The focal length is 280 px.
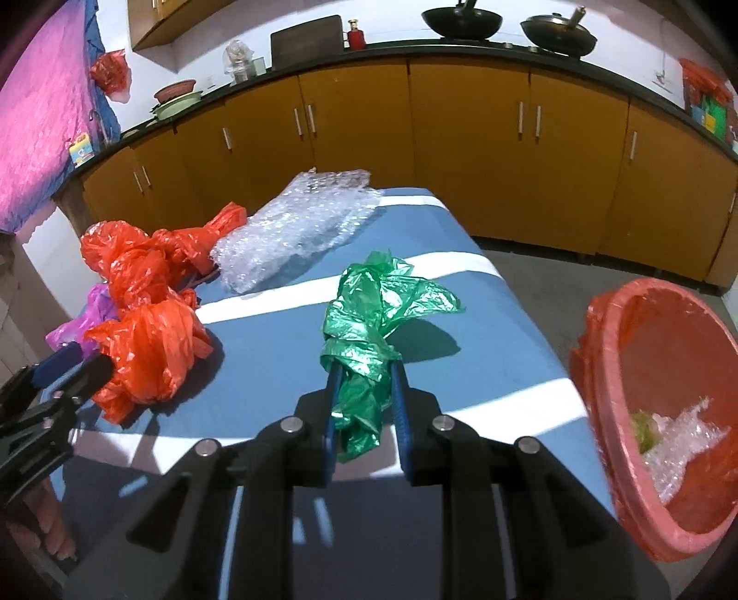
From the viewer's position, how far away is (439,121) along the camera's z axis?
0.756 metres

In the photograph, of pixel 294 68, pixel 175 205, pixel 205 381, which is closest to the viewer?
pixel 205 381

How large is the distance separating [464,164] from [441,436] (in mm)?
962

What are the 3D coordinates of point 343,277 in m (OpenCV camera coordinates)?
(-0.013, -0.013, 0.154)

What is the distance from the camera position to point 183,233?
232 millimetres

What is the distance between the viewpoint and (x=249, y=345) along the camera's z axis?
0.636ft

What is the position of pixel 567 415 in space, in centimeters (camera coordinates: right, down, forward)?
(11.5, 6.6, 12.3)

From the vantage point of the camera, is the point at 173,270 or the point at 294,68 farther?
the point at 294,68

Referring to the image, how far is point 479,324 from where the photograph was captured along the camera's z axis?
0.588ft

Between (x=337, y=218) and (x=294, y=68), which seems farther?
(x=294, y=68)

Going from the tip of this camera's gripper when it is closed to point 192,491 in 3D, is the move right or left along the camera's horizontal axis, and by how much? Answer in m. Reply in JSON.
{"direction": "left", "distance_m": 0.043}

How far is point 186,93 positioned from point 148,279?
1882mm

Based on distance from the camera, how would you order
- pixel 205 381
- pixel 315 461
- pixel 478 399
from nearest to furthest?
1. pixel 315 461
2. pixel 478 399
3. pixel 205 381

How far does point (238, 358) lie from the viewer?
0.612 ft

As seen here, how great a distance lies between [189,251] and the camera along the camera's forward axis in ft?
0.755

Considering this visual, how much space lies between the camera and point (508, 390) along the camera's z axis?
143 mm

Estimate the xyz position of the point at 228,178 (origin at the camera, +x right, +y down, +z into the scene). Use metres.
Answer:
(-0.657, -0.579, 1.130)

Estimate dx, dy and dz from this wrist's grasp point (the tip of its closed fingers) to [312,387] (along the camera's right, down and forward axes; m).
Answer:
(-0.034, 0.015, 0.035)

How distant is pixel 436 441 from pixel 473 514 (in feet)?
0.093

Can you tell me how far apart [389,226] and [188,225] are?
1408 mm

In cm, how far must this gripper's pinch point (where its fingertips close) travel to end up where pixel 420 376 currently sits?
4.4

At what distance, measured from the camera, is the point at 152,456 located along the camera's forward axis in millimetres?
129

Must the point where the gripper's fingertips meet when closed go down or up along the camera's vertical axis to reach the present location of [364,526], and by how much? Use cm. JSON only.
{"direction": "down", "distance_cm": 7.0}

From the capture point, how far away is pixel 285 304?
0.220 m

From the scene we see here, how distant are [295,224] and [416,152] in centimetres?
79.9

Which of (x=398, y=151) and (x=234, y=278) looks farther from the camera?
(x=398, y=151)

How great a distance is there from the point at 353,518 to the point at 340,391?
0.070m
